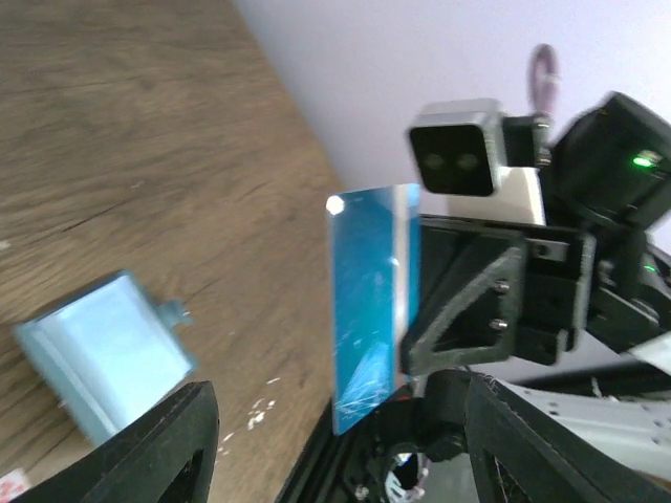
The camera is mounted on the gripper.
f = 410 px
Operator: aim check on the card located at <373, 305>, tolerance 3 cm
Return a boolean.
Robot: True
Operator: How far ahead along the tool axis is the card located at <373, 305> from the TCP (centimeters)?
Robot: 5.6 cm
